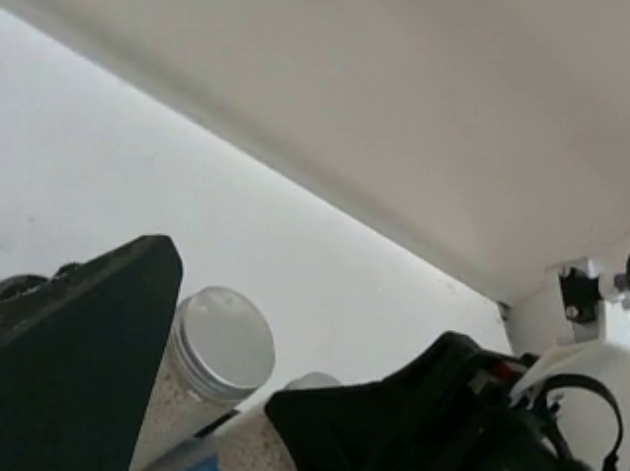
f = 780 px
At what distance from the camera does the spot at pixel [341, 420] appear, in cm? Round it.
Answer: Around 37 cm
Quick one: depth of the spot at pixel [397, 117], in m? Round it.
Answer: Around 0.81 m
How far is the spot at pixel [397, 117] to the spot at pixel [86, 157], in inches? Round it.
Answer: Around 13 in
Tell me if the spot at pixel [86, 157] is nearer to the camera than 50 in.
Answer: Yes
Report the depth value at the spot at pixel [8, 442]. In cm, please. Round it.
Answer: Around 10 cm
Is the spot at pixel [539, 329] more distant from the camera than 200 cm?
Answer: No
